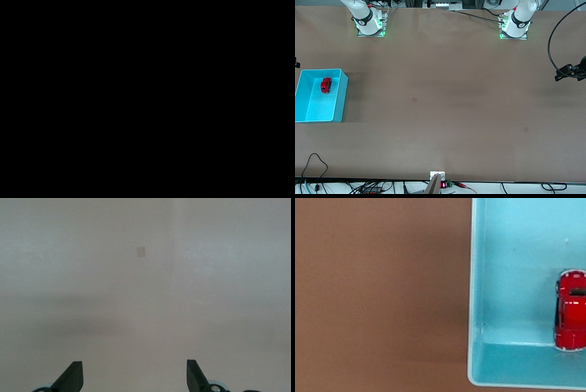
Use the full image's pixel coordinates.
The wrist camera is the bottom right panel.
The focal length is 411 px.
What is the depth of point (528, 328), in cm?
57.2
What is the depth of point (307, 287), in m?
0.57
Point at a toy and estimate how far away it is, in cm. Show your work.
Pixel: (572, 309)
Edge pixels: (572, 350), (576, 270)
Apparent span = sqrt((576 - 572)^2 + (350 - 270)^2) = 80 px
Actual span: about 10.7 cm
Depth = focal length * actual span / apparent span = 411 * 10.7 / 80 = 55.0 cm
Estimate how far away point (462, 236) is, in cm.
54.3
